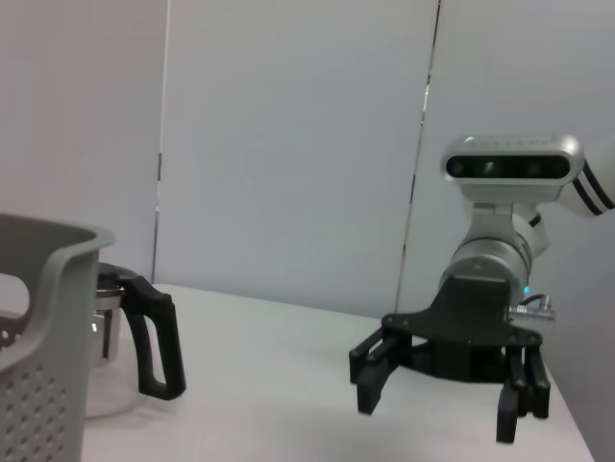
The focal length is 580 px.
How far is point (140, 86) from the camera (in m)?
0.846
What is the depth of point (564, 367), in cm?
81.1
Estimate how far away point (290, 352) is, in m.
0.688
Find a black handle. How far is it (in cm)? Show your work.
Pixel: (141, 300)
Endpoints: (142, 277), (165, 399)
Span in pixels = √((165 - 142)² + (399 - 277)²) = 124 px
True span ≈ 10.6 cm
Depth = focal length · true span / span in pixels = 580 · 10.6 / 124 = 49.6 cm
